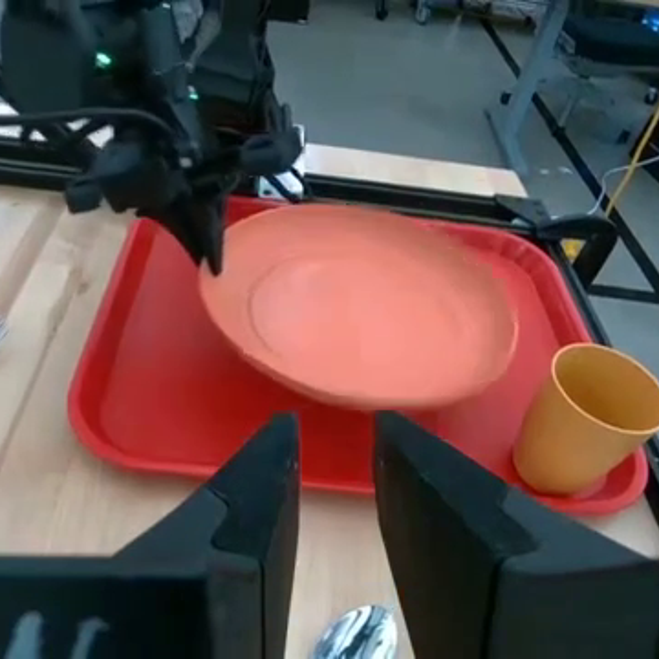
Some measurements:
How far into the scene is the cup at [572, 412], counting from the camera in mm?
377
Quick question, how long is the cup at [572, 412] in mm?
108
